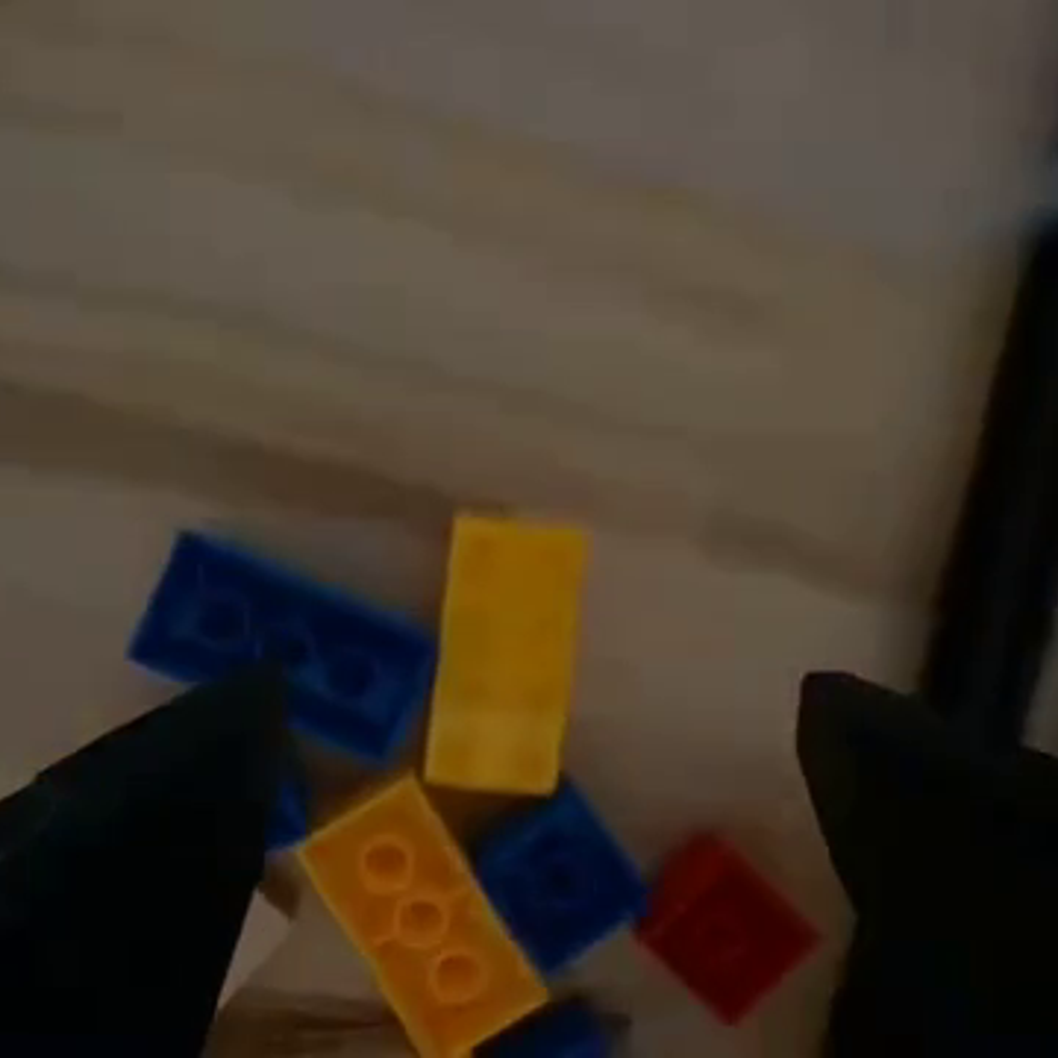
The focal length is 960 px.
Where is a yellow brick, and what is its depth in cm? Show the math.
Pixel: (383, 862)
Opposite edges: (366, 957), (478, 887)
Size in pixels = sqrt((478 - 366)**2 + (957 - 887)**2) = 132 px
Real size ~ 3.2 cm
Depth = focal length * real size / size in pixels = 960 * 3.2 / 132 = 23.3 cm
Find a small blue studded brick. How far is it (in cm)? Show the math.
Pixel: (233, 612)
Opposite edges: (153, 591), (421, 704)
Size in pixels = sqrt((421 - 153)**2 + (704 - 591)**2) = 291 px
Real size ~ 6.7 cm
Depth = focal length * real size / size in pixels = 960 * 6.7 / 291 = 22.1 cm
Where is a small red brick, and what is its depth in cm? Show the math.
Pixel: (724, 927)
Opposite edges: (661, 866), (777, 983)
Size in pixels = sqrt((777 - 661)**2 + (983 - 866)**2) = 165 px
Real size ~ 3.9 cm
Depth = focal length * real size / size in pixels = 960 * 3.9 / 165 = 22.7 cm
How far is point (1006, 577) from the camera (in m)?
0.239
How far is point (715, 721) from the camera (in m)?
0.250
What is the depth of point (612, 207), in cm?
24.2
